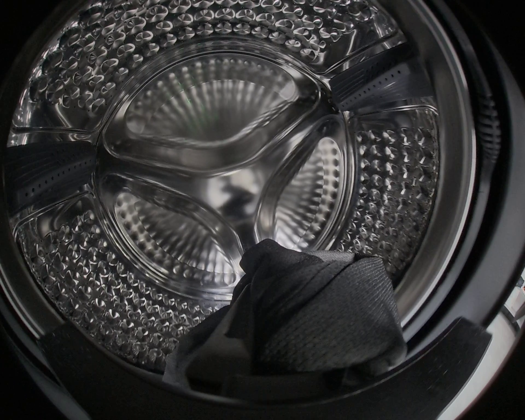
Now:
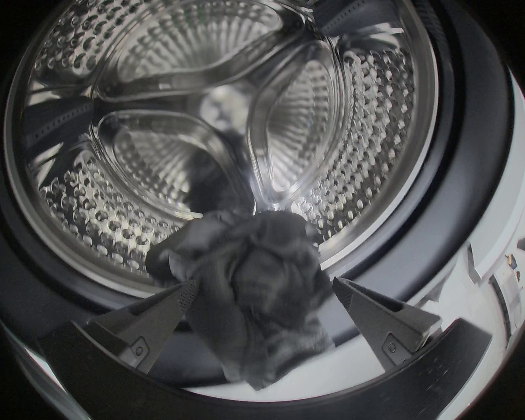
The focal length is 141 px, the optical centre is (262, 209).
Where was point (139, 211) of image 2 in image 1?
[134, 282]
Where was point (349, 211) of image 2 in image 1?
hidden
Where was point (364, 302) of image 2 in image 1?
on the gripper
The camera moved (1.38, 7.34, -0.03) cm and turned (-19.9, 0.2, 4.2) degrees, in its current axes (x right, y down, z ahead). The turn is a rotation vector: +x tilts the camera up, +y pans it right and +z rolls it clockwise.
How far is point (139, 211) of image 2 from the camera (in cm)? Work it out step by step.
Same point in image 1: (134, 282)
Lens distortion: too large to triangulate
Estimated depth ≈ 21.6 cm
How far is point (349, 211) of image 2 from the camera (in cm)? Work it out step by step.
Same point in image 1: hidden, so can't triangulate
Estimated depth ≈ 23.9 cm
